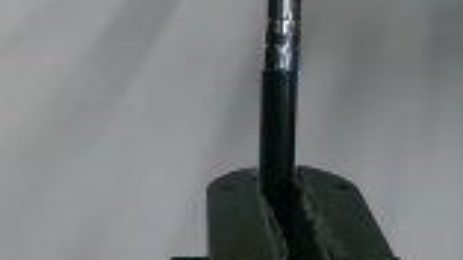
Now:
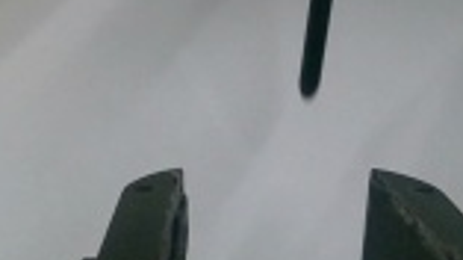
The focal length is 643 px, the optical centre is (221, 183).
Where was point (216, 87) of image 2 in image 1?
[126, 195]
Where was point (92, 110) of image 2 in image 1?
[1, 232]
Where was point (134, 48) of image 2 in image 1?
[36, 157]
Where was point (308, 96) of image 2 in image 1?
hidden
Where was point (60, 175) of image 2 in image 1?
out of view
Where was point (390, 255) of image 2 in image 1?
on the gripper
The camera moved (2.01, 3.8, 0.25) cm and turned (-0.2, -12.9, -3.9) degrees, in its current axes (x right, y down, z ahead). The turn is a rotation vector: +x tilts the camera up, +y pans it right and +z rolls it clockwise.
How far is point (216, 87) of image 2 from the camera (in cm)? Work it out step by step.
Same point in image 1: (126, 195)
Lens distortion: small
Corrected for the turn = (126, 195) rotated by (0.2, 12.9, 3.9) degrees = (271, 191)
Disparity in y = 191 - 87 = 104 px
Pixels from centre = 191 - 183 = 8 px
Depth = (focal length · move down - pixels from centre · move ahead) / disparity = (643 · 3.8 - 8 · 0.25) / 104 = (2443.4 - 2) / 104 = 2441.4 / 104 = 23.5 cm
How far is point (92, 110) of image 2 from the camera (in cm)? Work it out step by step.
Same point in image 1: (1, 232)
Lens distortion: small
Corrected for the turn = (1, 232) rotated by (0.2, 12.9, 3.9) degrees = (151, 218)
Disparity in y = 218 - 110 = 108 px
Pixels from centre = 218 - 183 = 35 px
Depth = (focal length · move down - pixels from centre · move ahead) / disparity = (643 · 3.8 - 35 · 0.25) / 108 = (2443.4 - 8.75) / 108 = 2434.65 / 108 = 22.5 cm
